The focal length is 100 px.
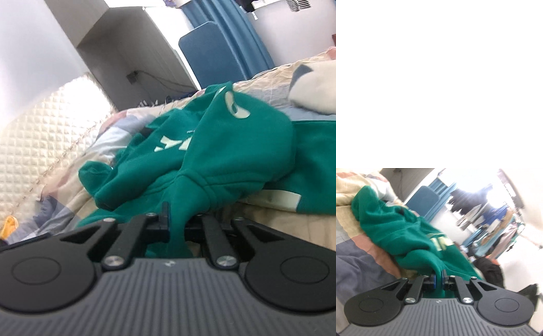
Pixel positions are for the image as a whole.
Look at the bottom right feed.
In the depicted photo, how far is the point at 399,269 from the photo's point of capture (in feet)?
0.82

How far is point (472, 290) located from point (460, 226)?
209.3cm

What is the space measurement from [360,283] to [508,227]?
2.38 m

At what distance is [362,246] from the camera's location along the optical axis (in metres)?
0.20

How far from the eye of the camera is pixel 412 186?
3.839 feet

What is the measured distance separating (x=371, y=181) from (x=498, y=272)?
1139 millimetres

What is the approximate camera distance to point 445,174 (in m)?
1.71

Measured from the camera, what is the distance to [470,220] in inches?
70.90

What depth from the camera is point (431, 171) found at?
108.5cm

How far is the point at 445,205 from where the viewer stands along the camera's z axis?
7.117 ft

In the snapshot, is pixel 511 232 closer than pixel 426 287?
No

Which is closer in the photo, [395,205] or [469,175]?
[395,205]

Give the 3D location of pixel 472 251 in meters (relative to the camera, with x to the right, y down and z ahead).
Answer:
(0.770, 0.028, 2.236)

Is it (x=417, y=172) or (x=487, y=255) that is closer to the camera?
(x=417, y=172)

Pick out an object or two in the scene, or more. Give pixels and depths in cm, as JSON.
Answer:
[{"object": "patchwork bedspread", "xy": [362, 261], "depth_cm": 16.8}]

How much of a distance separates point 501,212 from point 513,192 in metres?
0.92

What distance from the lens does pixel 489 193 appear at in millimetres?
1285

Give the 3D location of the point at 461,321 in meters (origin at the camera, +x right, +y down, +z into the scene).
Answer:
(0.012, 0.039, 0.041)
